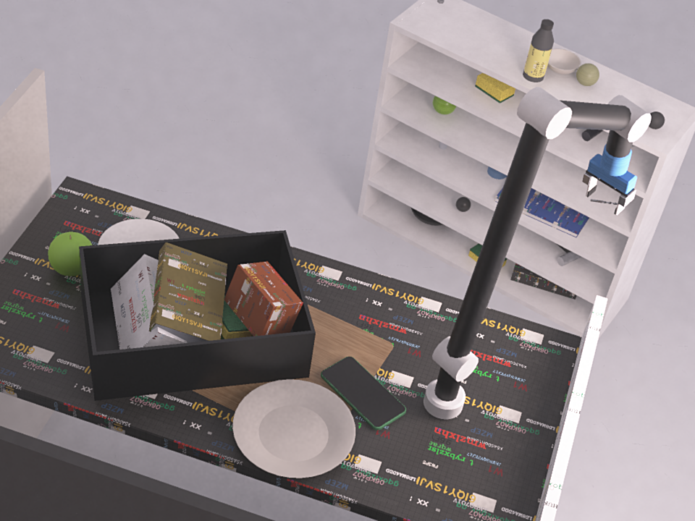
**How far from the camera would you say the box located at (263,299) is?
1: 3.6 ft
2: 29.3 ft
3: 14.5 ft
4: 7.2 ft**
4

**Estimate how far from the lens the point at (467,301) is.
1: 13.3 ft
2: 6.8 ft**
2

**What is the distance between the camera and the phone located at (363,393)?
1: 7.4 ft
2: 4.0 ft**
1

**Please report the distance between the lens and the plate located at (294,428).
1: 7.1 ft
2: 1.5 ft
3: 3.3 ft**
1

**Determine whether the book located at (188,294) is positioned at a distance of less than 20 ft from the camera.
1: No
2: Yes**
2

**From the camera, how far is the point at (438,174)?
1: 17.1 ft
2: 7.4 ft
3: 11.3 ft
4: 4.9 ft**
3

